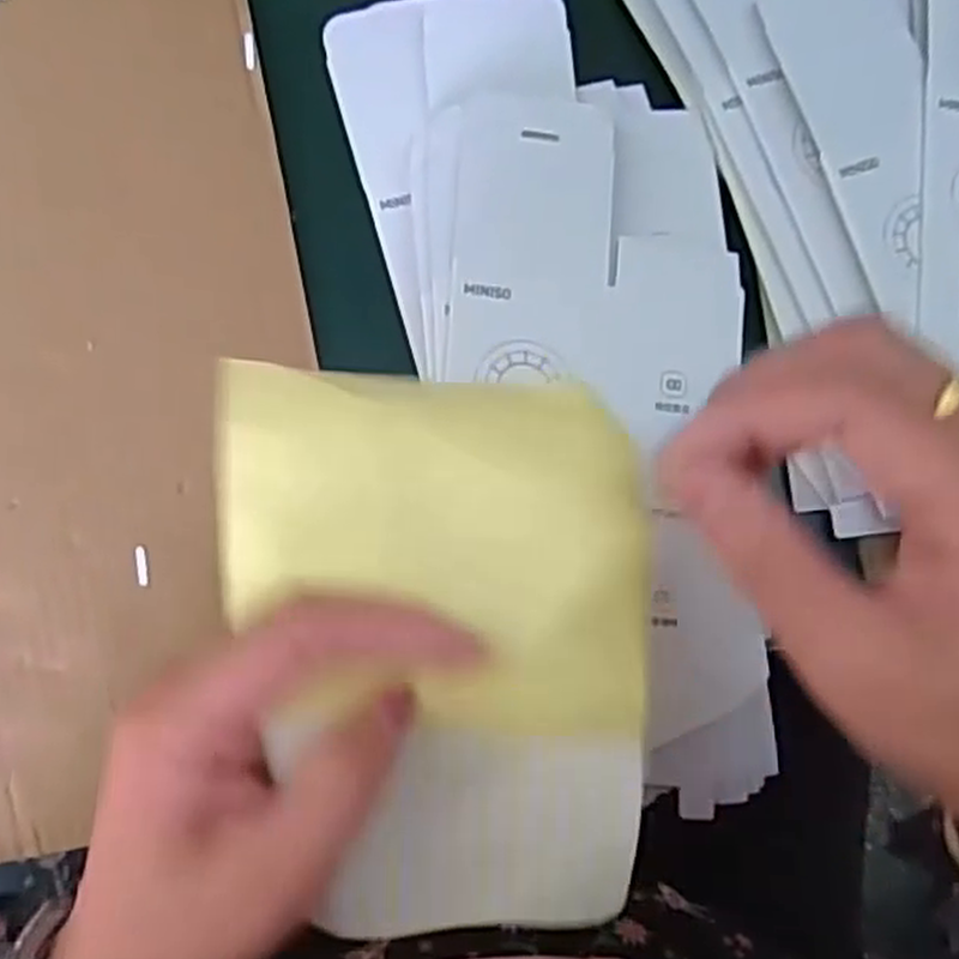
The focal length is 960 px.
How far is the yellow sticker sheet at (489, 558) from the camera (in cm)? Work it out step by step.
Edges: (432, 382), (432, 934)
Real size: about 15.1 cm
Apparent size = 934 - 382 = 552 px
Depth = focal length * real size / apparent size = 960 * 15.1 / 552 = 26.3 cm
